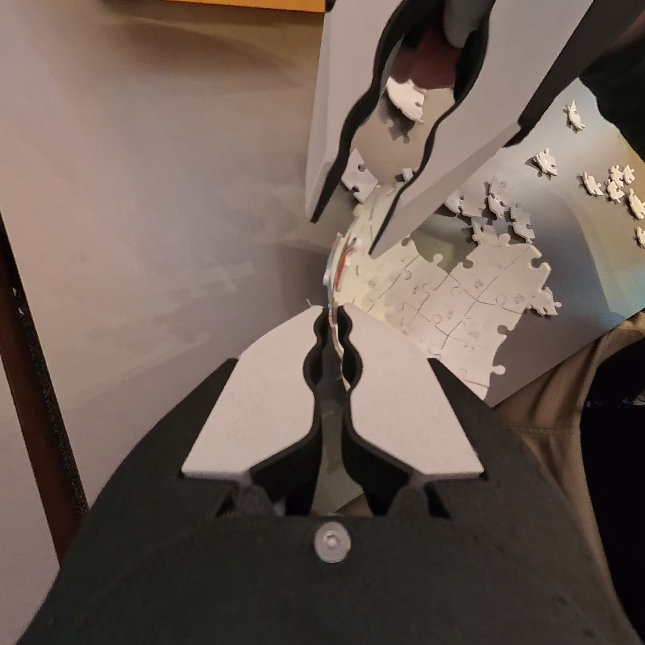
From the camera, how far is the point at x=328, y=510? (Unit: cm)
About 15.0 cm
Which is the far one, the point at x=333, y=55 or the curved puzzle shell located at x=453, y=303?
The curved puzzle shell located at x=453, y=303
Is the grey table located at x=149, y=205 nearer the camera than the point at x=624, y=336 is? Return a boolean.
True
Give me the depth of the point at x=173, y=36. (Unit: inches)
About 6.9 in
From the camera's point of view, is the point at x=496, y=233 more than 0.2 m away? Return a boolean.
True
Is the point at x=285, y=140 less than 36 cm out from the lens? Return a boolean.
True
